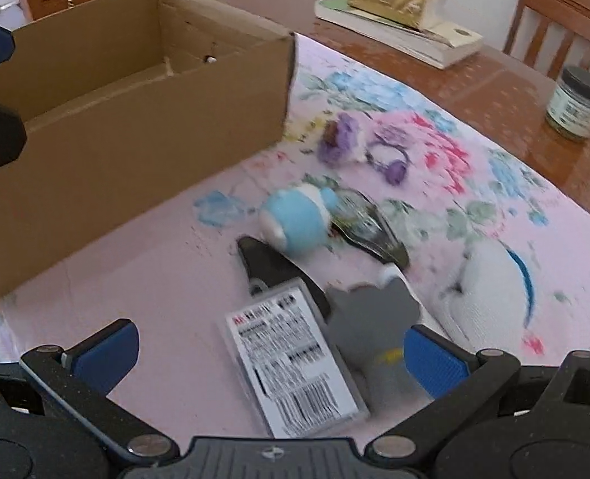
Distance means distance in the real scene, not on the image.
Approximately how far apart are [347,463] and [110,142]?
0.776ft

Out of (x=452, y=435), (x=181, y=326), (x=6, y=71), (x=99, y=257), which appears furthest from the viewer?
(x=6, y=71)

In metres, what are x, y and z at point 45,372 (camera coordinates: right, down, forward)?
(-0.050, 0.027, 0.069)

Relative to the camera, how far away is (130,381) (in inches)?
8.47

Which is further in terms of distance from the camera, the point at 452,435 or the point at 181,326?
the point at 181,326

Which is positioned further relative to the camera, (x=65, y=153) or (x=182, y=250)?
(x=182, y=250)

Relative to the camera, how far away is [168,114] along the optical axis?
253mm

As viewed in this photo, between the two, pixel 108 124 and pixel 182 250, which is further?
pixel 182 250

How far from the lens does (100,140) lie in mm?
226

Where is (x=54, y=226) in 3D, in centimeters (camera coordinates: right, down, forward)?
(-15.8, -0.8, 24.0)

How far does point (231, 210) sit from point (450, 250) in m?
0.17

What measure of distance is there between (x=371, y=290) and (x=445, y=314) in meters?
0.05

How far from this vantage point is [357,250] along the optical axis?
0.29 m

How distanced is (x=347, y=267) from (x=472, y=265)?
0.09 m

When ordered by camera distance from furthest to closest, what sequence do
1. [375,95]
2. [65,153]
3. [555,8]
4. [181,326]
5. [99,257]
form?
[555,8]
[375,95]
[99,257]
[181,326]
[65,153]

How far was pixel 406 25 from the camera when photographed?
54.4 centimetres

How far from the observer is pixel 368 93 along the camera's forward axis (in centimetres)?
43.7

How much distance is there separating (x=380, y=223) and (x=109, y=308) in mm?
198

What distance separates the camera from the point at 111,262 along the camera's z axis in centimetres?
26.8

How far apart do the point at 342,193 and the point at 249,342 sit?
145 mm

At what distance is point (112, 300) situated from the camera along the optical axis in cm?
24.9

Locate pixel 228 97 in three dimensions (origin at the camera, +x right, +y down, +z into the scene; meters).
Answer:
(-0.047, -0.102, 0.283)

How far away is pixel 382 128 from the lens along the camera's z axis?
385mm
